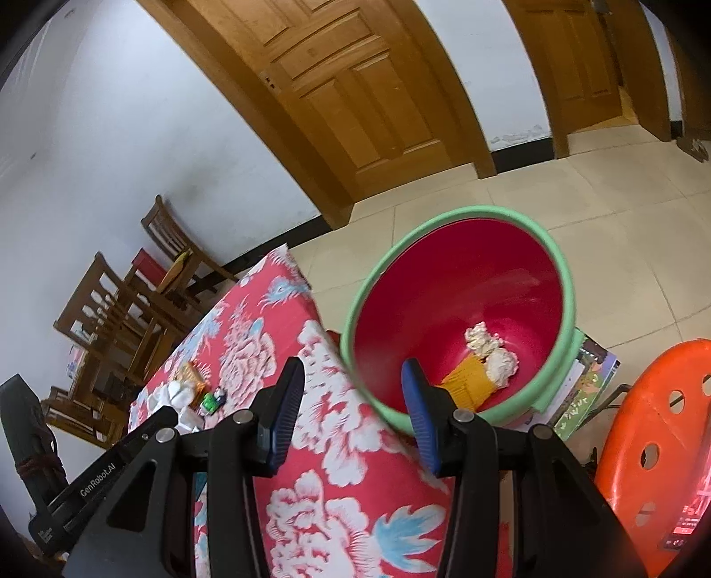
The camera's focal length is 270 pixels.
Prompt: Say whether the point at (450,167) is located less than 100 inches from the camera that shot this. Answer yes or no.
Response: yes

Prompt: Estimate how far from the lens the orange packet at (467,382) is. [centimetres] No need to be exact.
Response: ~39 centimetres

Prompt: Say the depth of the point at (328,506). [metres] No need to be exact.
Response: ~0.16 metres

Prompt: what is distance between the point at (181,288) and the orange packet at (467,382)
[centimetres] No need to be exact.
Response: ~176 centimetres

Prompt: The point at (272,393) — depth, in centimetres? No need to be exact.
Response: ~9 centimetres

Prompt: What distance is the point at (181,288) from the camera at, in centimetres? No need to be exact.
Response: ~154 centimetres

